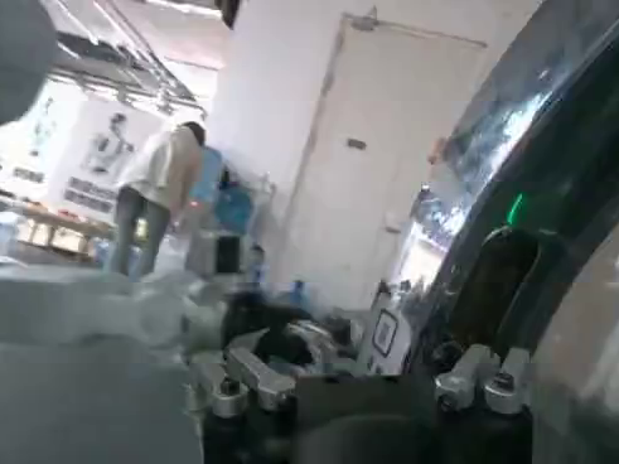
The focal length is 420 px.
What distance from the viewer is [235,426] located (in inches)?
4.65

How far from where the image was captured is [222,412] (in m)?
0.118

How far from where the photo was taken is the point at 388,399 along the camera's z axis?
0.430 feet

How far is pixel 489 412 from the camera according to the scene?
0.413 feet

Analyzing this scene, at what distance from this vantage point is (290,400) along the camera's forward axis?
0.130 m

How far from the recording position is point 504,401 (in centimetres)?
12.0

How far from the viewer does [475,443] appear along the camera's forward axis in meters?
0.116

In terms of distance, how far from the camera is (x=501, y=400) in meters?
0.121

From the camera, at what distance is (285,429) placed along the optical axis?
11.9 centimetres
